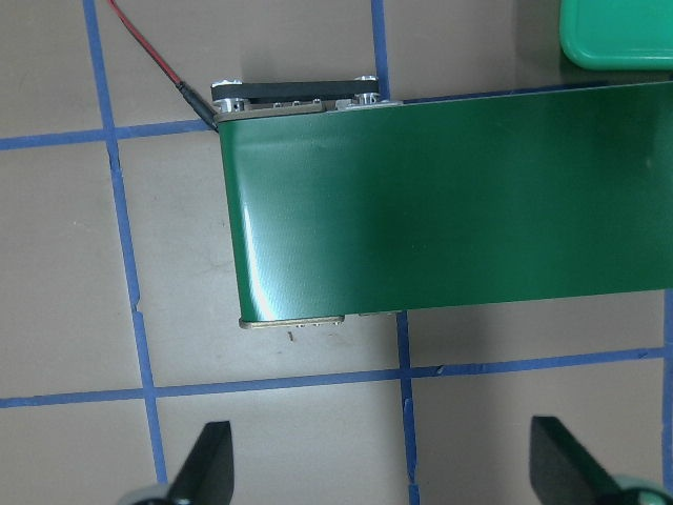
how far apart the spot at pixel (567, 277) and the spot at pixel (140, 42)
(in centimetres) A rough figure will do. Tell me briefly.
Best guess: 39 centimetres.
how far apart the spot at pixel (485, 158) and the spot at pixel (167, 400)
(in centimetres) A rough figure will do. Tell me briefly.
Best guess: 35 centimetres.
how far apart the spot at pixel (639, 455) and the spot at pixel (309, 453)
(in centimetres) A rough figure will do. Tell me briefly.
Best guess: 31 centimetres.
In this picture, how far from the camera is the spot at pixel (567, 277) in centimetres? A rough figure will do. Tell me briefly.
The camera is 36 centimetres from the spot at pixel (567, 277).
how far away is the spot at pixel (639, 455) from the camera in this shot
(in centimetres) A rough figure will do. Tell me briefly.
That's 46 centimetres.
closer to camera: the spot at pixel (485, 158) or the spot at pixel (309, 453)? Tell me briefly.
The spot at pixel (485, 158) is the nearer one.
does the spot at pixel (167, 400) sit further than 90 centimetres away from the lens
No
